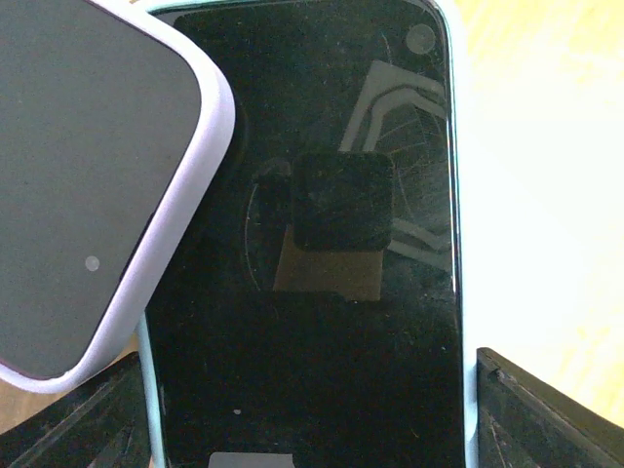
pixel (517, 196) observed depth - 3.6 in
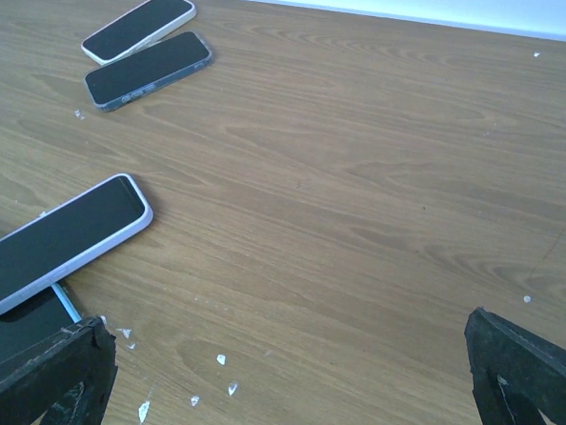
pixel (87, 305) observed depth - 12.1 in
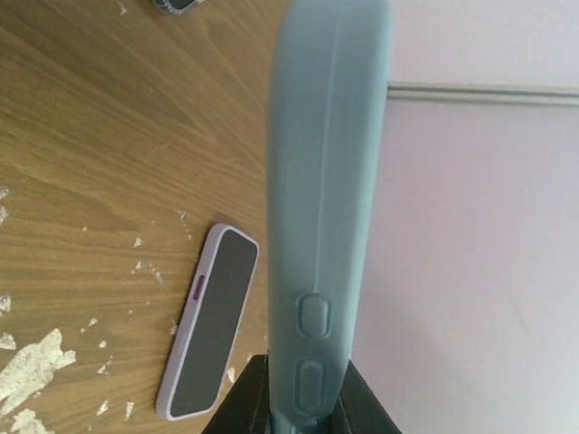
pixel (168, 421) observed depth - 12.1 in
